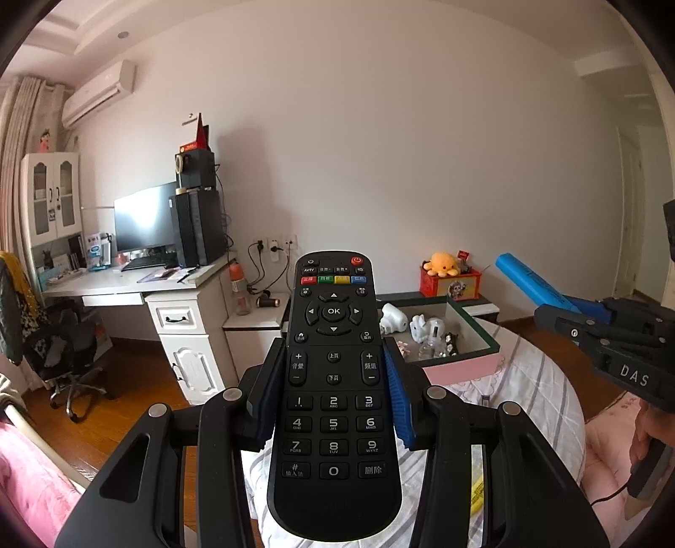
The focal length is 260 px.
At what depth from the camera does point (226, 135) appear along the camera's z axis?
1.254 metres

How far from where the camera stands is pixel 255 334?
118.7cm

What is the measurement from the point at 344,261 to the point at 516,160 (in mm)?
1886

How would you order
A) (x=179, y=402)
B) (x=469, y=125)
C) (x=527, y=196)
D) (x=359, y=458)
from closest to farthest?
(x=359, y=458) → (x=179, y=402) → (x=469, y=125) → (x=527, y=196)

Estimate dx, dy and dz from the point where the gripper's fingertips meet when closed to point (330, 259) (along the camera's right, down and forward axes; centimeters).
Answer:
(0.0, -4.5, 1.9)

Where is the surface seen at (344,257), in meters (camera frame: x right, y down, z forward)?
(0.008, -0.011, 0.150)

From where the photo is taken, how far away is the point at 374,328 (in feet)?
0.376

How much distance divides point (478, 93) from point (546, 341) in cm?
183.1

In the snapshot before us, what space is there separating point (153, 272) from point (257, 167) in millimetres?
796

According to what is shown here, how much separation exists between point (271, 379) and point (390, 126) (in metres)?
1.523

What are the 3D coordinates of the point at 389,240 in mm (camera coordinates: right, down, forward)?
(336, -212, 1450)

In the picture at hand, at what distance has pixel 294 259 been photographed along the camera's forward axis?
4.801ft

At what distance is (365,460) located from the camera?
0.069 metres

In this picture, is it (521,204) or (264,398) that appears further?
(521,204)

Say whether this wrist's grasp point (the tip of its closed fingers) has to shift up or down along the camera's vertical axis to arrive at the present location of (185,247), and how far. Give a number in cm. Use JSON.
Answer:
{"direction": "up", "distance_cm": 17.7}

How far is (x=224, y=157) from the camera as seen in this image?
128.8 centimetres

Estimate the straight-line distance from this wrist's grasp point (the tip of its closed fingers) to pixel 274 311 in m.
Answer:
1.210

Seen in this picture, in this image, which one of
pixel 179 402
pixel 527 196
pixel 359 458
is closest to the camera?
pixel 359 458

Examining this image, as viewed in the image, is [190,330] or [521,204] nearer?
[190,330]

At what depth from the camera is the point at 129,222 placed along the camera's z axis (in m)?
1.213

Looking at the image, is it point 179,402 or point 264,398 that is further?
point 179,402

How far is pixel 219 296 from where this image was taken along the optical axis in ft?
3.853

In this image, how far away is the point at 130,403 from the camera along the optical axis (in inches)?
42.26

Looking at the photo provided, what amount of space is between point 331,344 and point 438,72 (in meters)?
1.815

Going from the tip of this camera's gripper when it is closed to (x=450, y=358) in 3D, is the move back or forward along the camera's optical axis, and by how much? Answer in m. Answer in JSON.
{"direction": "forward", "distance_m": 0.220}

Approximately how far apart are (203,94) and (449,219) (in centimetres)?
170.7

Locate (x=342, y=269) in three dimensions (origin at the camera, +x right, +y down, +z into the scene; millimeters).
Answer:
(7, -4, 142)
